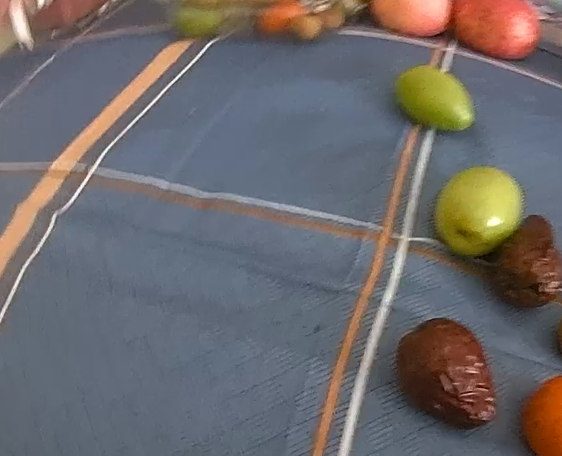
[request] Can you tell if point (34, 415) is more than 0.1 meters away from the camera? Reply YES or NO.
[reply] YES
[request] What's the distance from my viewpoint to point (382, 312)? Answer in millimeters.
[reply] ~175 millimeters
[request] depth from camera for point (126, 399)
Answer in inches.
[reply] ~6.3 inches
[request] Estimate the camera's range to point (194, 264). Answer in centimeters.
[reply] ~19.9 centimeters
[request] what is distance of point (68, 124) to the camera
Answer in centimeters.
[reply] ~30.1 centimeters
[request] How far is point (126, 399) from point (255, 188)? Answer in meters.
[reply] ~0.126 meters
